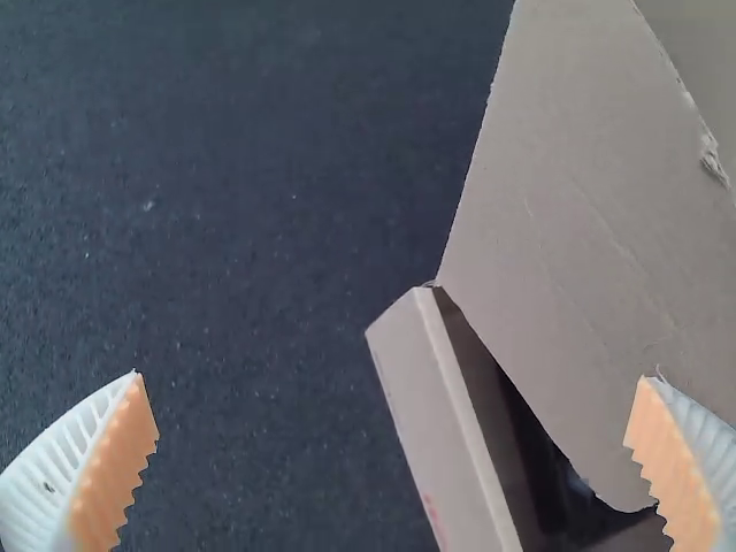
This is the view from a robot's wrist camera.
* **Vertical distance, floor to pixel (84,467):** 6 in
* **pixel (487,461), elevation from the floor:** 4 in
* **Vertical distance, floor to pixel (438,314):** 4 in
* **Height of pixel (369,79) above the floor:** 0 in
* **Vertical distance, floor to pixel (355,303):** 0 in
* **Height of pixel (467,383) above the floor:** 4 in
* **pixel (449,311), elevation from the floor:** 4 in
